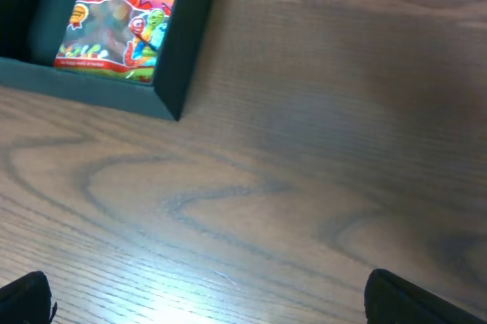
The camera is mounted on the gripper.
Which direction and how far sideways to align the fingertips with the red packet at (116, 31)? Around 8.6 cm left.
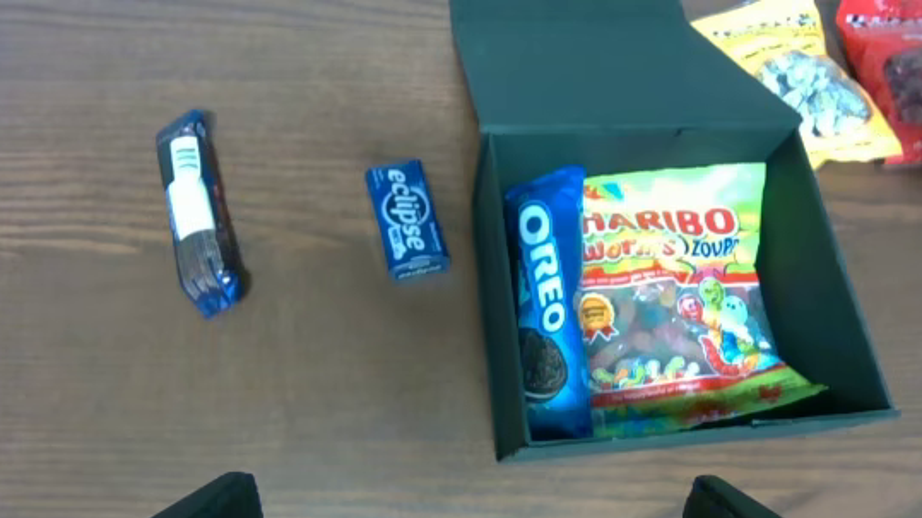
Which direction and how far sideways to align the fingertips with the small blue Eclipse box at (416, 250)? Around 3.2 cm left.
